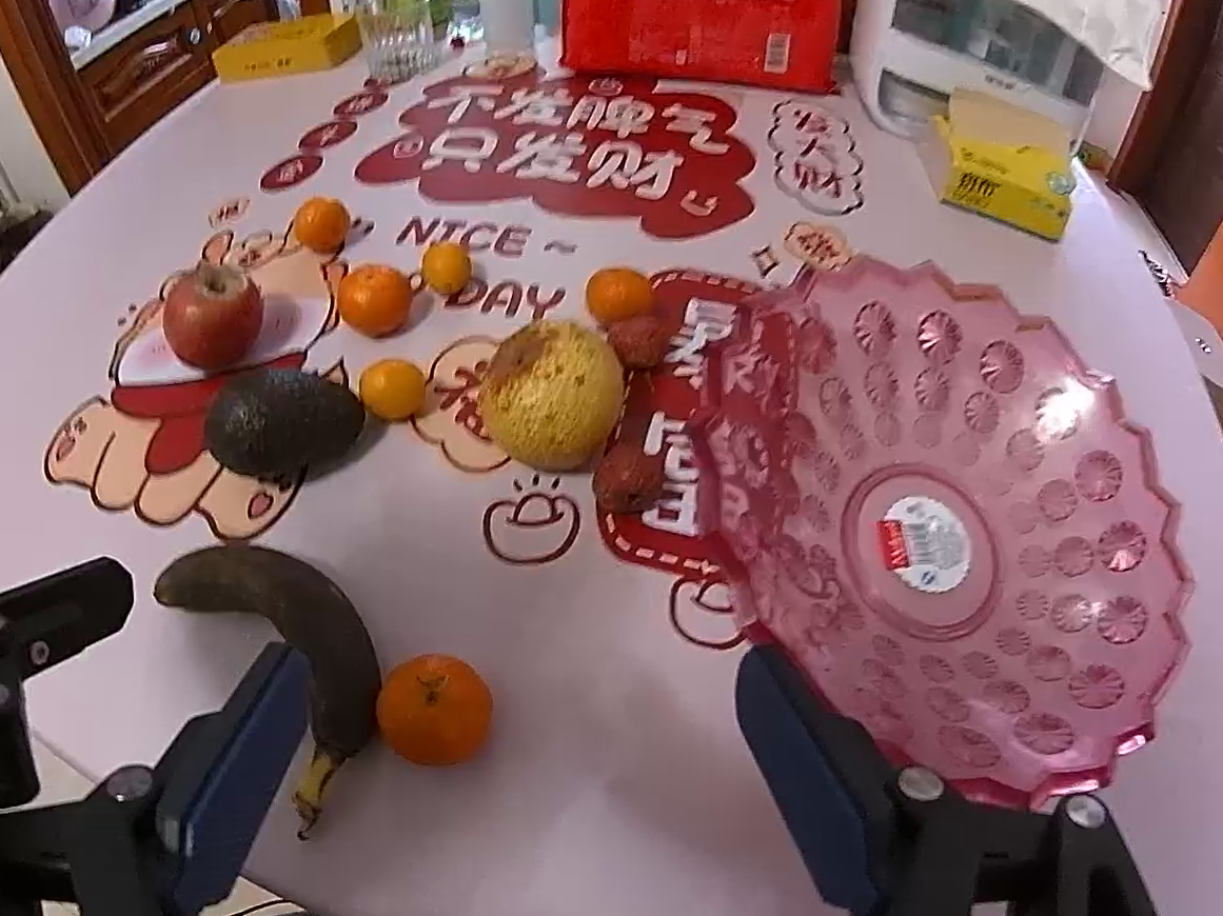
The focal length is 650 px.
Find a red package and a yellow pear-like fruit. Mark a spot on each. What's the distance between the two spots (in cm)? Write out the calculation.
Red package: pixel (696, 11), depth ~ 47.8 cm
Yellow pear-like fruit: pixel (551, 397), depth ~ 27.2 cm
Offset in the image plane ~ 43.7 cm
Depth offset = 47.8 - 27.2 = 20.6 cm
Distance = sqrt(offset in the image plane**2 + depth offset**2) = sqrt(43.7**2 + 20.6**2) = 48.3 cm
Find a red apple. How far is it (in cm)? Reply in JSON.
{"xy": [212, 316], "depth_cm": 32.9}
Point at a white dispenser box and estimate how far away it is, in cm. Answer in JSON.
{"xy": [986, 16], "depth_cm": 35.2}
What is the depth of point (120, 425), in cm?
35.0
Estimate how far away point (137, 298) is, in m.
0.42
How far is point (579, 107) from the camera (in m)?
0.52
